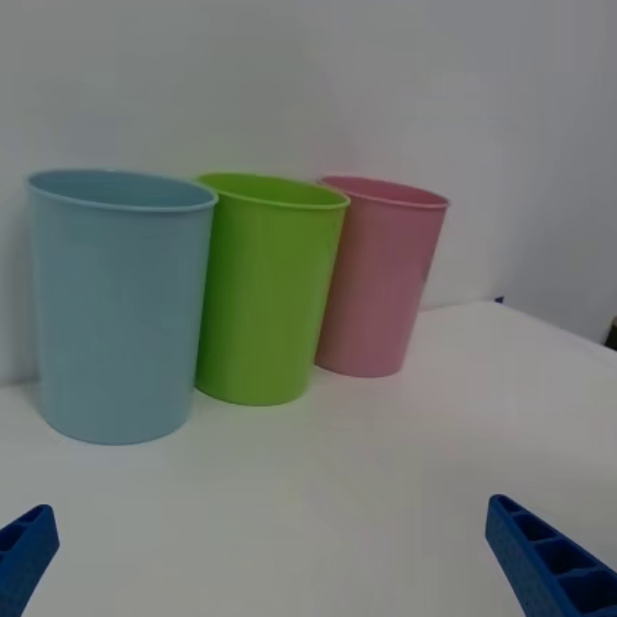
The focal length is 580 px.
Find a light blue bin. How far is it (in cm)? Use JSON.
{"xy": [119, 285], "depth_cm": 46.7}
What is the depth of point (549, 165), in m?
1.039
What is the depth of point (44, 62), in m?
0.504
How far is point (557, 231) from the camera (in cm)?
115.7
